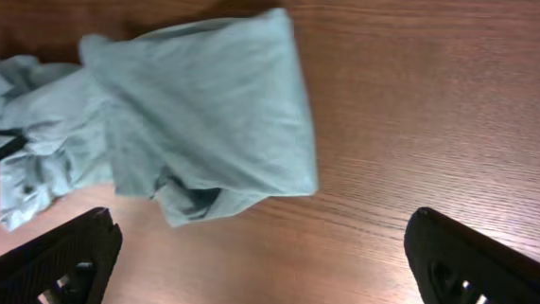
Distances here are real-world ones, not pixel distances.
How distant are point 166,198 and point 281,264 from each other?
0.135 meters

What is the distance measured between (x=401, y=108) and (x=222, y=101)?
0.465 ft

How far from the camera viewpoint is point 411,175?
0.837 feet

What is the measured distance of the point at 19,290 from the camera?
0.192ft

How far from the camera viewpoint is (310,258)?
1.010 feet

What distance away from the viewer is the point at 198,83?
0.829ft

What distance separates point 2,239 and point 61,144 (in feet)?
0.823

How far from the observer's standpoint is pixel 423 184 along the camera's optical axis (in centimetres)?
25.5

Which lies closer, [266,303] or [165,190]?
[165,190]

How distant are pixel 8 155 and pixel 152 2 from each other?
0.233 meters

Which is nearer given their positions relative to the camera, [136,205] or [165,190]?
[165,190]

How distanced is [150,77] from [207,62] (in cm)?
5.5

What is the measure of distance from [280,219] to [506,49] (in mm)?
222

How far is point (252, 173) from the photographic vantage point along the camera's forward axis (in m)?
0.264

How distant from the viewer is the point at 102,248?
0.284ft

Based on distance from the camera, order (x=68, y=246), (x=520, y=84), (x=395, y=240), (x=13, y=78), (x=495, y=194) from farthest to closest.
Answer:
(x=13, y=78), (x=395, y=240), (x=495, y=194), (x=520, y=84), (x=68, y=246)

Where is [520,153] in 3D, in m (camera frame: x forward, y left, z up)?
(0.229, -0.184, -0.001)

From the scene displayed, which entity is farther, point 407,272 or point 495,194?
point 407,272

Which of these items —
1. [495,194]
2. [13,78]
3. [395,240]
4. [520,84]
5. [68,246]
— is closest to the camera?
[68,246]

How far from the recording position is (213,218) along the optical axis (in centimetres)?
32.4

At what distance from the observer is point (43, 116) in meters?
0.297

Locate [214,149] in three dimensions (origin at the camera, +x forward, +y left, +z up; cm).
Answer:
(26.7, 4.9, 0.3)

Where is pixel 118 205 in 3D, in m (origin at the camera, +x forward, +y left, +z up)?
(0.355, 0.178, -0.063)
